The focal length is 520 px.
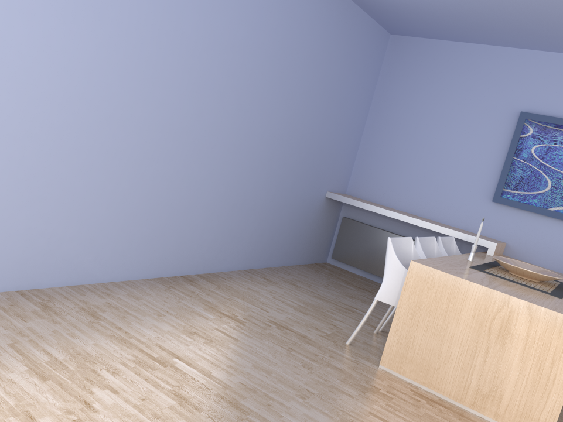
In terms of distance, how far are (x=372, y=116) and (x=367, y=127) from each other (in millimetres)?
139

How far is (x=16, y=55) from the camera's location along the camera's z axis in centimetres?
264

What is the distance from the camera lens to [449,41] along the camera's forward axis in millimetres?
5468

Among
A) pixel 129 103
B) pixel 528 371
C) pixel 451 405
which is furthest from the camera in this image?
pixel 129 103

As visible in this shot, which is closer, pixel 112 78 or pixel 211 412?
pixel 211 412

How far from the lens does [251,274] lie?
4727 mm

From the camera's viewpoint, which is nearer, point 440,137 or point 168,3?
point 168,3

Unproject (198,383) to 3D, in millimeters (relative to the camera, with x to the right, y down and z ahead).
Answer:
(-399, 826, 2484)

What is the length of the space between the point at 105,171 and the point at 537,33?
150 inches

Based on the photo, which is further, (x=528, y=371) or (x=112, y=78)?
(x=112, y=78)

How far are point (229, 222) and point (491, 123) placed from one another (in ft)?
9.29

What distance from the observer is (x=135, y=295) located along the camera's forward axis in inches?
135

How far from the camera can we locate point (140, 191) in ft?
11.6

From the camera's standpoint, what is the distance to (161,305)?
132 inches

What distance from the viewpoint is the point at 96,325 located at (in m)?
2.83

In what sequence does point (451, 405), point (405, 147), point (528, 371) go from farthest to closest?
point (405, 147) > point (451, 405) > point (528, 371)

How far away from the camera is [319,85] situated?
16.3 feet

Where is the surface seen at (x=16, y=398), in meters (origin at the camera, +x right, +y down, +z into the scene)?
(-1.02, 0.72, 1.99)

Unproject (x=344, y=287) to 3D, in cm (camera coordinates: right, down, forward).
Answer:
(62, 76, 517)

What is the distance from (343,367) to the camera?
10.3ft

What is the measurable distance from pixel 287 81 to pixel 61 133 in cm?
216

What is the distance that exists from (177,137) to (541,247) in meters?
3.53

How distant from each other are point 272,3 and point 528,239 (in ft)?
10.6
